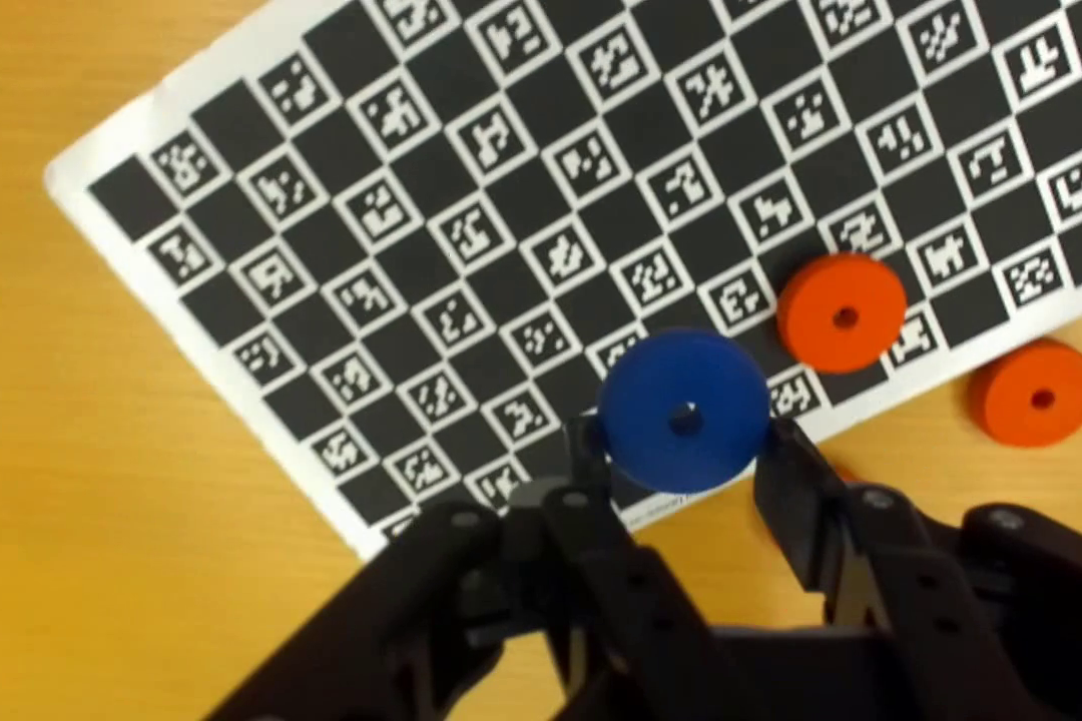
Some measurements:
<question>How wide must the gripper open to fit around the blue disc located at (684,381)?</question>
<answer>3.8 cm</answer>
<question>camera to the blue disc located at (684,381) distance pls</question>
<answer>16.1 cm</answer>
